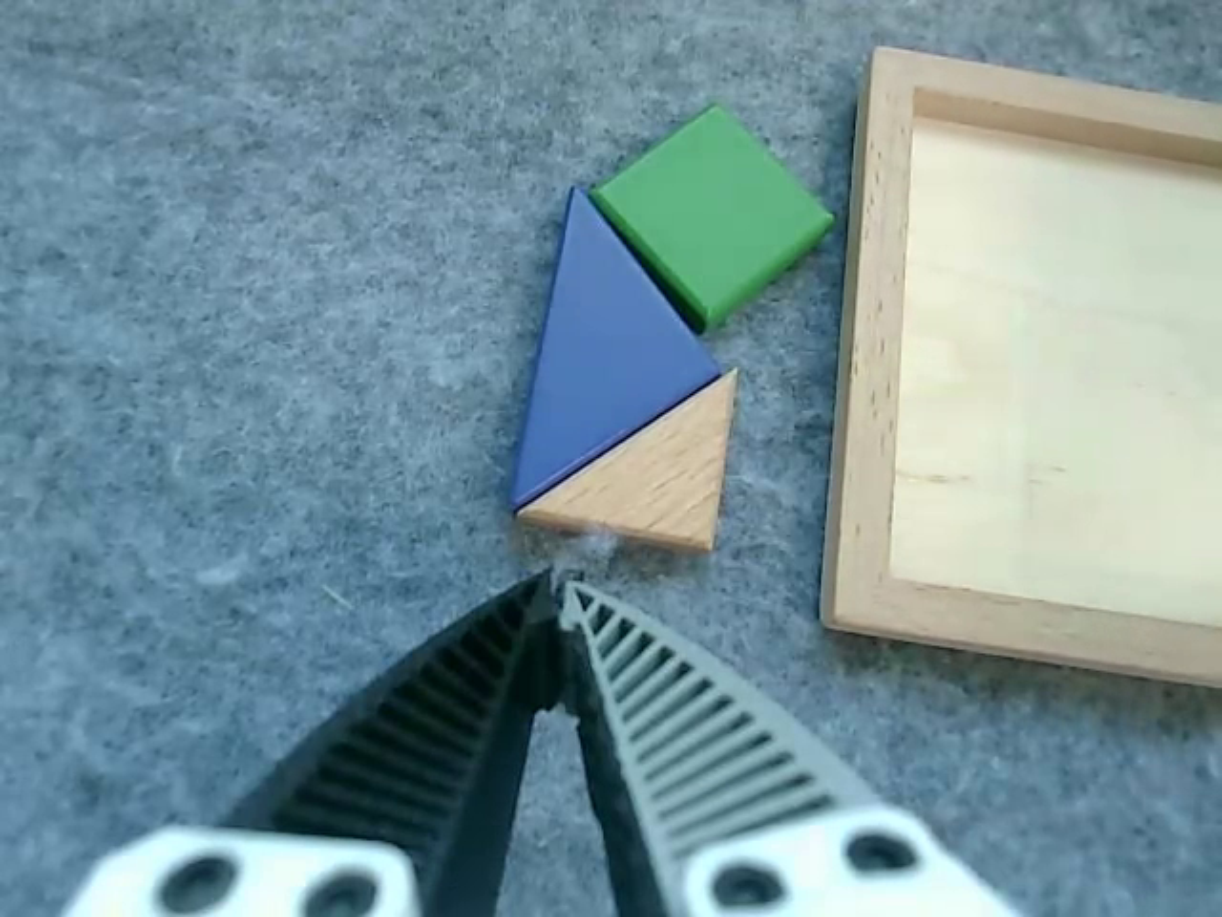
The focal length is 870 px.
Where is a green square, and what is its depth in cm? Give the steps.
Pixel: (713, 211)
Opposite edges: (661, 143), (772, 282)
Apparent size = sqrt((772 - 661)^2 + (282 - 143)^2) = 178 px
Physical size: about 3.3 cm
Depth = focal length * physical size / apparent size = 870 * 3.3 / 178 = 16.1 cm
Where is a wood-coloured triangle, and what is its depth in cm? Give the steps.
Pixel: (652, 490)
Opposite edges: (625, 442), (696, 548)
Apparent size = sqrt((696 - 625)^2 + (548 - 442)^2) = 128 px
Physical size: about 2.2 cm
Depth = focal length * physical size / apparent size = 870 * 2.2 / 128 = 15.0 cm
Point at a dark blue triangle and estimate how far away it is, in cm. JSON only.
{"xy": [606, 354], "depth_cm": 15.2}
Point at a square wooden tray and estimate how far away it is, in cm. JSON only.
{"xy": [860, 362], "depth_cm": 16.0}
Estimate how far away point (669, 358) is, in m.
0.152
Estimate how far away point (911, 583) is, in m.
0.149
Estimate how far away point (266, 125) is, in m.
0.163
